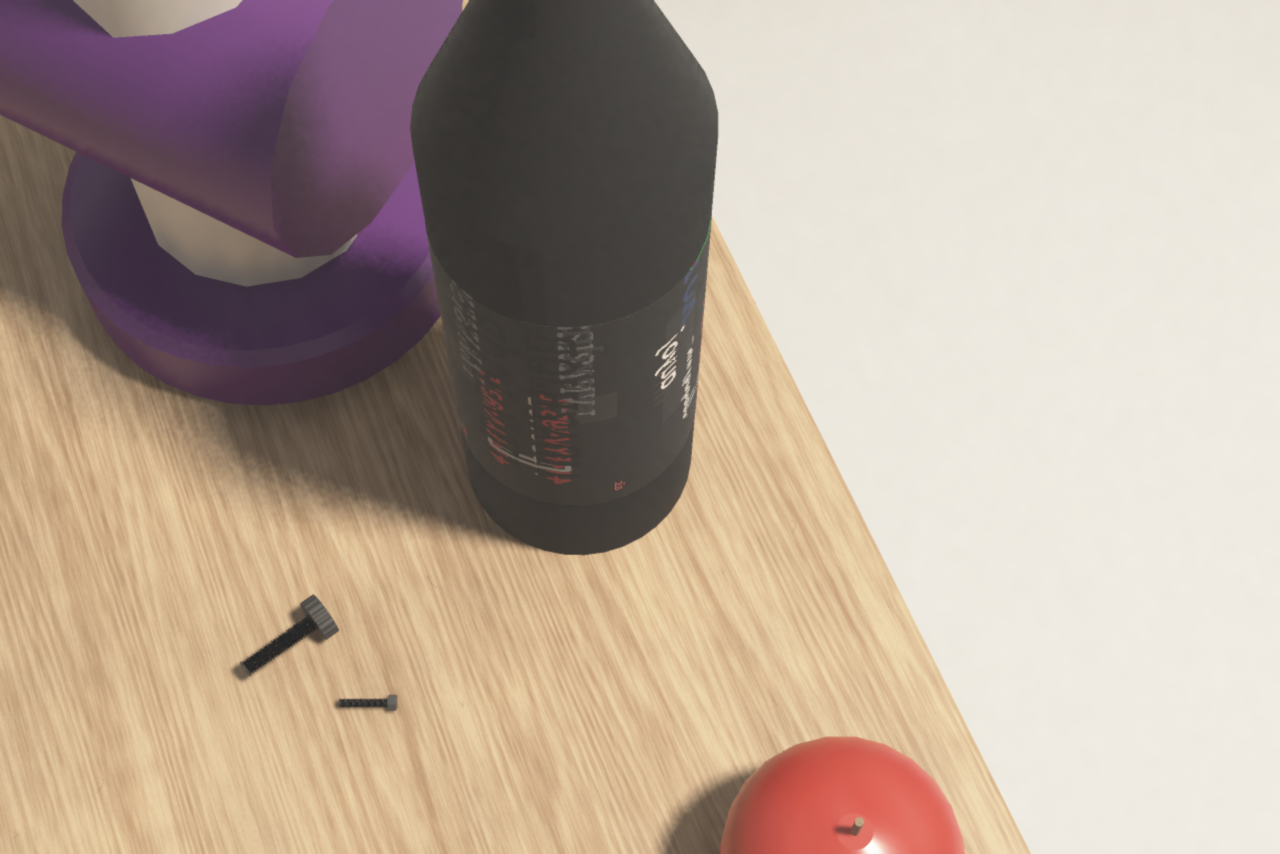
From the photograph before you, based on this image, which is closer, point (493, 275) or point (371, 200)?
point (493, 275)

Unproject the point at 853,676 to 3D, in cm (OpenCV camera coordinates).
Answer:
(6.8, 7.9, 58.1)

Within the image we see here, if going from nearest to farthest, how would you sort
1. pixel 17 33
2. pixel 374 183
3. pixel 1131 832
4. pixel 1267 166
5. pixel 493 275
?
pixel 493 275 → pixel 17 33 → pixel 374 183 → pixel 1131 832 → pixel 1267 166

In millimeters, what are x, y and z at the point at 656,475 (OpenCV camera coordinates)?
(5, 15, 566)

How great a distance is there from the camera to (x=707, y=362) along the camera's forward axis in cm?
63.2

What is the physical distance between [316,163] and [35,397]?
167mm

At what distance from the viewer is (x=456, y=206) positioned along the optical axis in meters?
0.43

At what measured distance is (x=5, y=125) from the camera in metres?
0.67

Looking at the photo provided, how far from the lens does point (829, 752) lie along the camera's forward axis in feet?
1.68

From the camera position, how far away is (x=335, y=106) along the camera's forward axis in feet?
1.69

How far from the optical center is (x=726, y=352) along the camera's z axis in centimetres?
63.4

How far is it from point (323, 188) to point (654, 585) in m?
0.17

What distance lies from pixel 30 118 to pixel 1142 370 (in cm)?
123.4

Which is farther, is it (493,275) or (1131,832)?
(1131,832)

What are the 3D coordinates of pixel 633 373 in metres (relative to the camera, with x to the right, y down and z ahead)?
(-0.002, -0.015, 0.496)

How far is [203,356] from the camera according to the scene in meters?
0.59

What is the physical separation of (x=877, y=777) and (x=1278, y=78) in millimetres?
1425

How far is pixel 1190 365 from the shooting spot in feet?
5.27

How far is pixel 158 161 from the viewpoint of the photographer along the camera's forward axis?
0.52 meters

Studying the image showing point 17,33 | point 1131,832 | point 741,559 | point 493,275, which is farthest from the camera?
point 1131,832

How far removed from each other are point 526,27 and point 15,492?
30.0cm

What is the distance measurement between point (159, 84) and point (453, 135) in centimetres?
11.6
